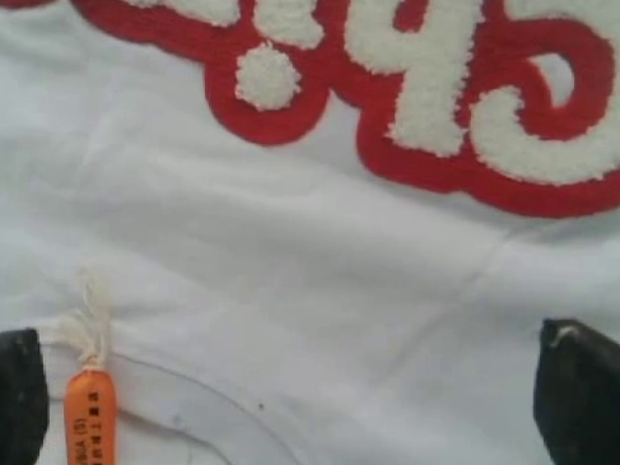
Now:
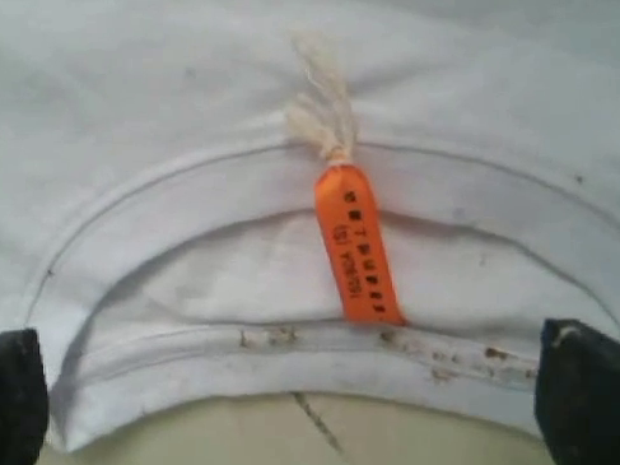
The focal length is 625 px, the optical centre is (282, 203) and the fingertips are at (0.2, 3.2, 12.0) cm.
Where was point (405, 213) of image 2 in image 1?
[137, 413]
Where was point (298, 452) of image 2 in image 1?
out of view
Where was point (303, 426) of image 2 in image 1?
out of view
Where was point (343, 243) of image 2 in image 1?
[80, 433]
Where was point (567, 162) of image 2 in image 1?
[254, 393]
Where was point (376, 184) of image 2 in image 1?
[119, 387]
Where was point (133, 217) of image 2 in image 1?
out of view
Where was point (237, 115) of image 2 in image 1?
[20, 315]
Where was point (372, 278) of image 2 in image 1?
out of view
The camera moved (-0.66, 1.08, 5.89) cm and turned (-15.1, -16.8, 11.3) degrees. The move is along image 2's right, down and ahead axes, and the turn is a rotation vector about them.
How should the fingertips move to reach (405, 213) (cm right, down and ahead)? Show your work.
Same point in image 1: (137, 413)
Lens distortion: small
Without the rotation = (137, 413) rotated by (15.1, 16.8, -11.3) degrees = (350, 244)
Disparity in x = 350 - 405 = -55 px
Pixels from centre = 350 - 282 = 68 px
Depth = (focal length * move right - pixels from centre * move ahead) / disparity = (625 * (-0.66) - 68 * 5.89) / (-55) = (-412.5 - 400.52) / (-55) = -813.02 / (-55) = 14.8 cm
Right of the camera = (x - centre x) * depth / focal length = (405 - 282) * 14.8 / 625 = 2.9 cm
Down from the camera = (y - centre y) * depth / focal length = (213 - 203) * 14.8 / 625 = 0.2 cm
From the fingertips = (right, down, depth) - fingertips = (2.9, 0.2, 14.8) - (0.2, 3.2, 12.0) = (2.7, -3.0, 2.8) cm
Between the fingers? no
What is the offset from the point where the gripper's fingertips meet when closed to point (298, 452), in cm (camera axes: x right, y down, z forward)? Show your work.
Same point in image 1: out of view, so can't triangulate
Estimated depth ~ 18.7 cm
Right of the camera = (x - centre x) * depth / focal length = (298 - 282) * 18.7 / 625 = 0.5 cm
Down from the camera = (y - centre y) * depth / focal length = (452 - 203) * 18.7 / 625 = 7.5 cm
From the fingertips = (right, down, depth) - fingertips = (0.5, 7.5, 18.7) - (0.2, 3.2, 12.0) = (0.3, 4.3, 6.7) cm
Between the fingers? no
